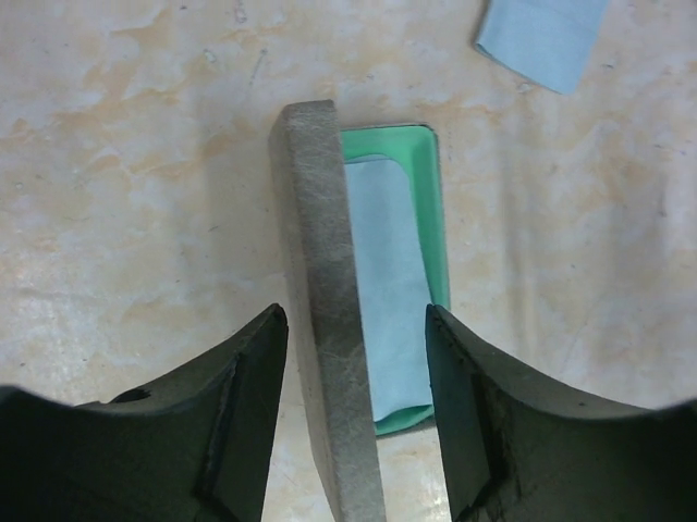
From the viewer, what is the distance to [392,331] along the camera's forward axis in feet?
0.770

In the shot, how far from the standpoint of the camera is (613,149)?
0.255 m

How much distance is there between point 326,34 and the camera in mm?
208

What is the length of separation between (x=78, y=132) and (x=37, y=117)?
0.017 meters

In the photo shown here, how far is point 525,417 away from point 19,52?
0.233 meters

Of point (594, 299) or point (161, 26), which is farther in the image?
point (594, 299)

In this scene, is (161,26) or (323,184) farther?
(161,26)

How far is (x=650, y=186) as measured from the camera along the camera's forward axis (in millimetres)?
265

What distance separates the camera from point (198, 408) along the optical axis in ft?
0.224

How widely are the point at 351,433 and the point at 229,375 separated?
7.3 cm

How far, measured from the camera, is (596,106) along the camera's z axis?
9.79 inches

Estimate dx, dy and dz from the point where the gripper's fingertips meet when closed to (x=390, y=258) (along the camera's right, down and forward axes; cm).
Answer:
(1.8, -2.1, 7.8)

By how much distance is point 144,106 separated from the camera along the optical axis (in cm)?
19.3

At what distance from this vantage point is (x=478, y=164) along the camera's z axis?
23.6cm

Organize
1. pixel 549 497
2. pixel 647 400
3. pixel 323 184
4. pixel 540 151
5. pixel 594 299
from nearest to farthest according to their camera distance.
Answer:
pixel 549 497 < pixel 323 184 < pixel 540 151 < pixel 594 299 < pixel 647 400

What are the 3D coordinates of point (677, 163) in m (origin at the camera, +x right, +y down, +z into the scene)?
(0.206, -0.063, 0.268)

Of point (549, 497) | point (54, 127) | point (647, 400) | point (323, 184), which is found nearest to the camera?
point (549, 497)

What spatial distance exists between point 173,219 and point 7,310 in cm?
8.4

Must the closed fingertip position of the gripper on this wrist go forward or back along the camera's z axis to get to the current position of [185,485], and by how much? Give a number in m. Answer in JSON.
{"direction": "back", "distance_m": 0.084}

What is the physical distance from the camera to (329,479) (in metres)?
0.158

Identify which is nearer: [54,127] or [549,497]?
[549,497]

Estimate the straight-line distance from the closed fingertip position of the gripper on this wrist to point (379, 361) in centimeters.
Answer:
9.4

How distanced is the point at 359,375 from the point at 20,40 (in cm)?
19.9

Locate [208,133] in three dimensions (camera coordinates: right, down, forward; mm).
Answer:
(-69, -61, 201)

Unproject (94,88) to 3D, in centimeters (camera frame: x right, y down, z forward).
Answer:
(-11.6, -7.7, 18.7)

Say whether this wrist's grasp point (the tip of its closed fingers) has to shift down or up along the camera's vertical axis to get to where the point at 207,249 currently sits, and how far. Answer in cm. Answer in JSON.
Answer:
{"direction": "up", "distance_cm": 2.5}

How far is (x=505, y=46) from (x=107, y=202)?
0.716 ft
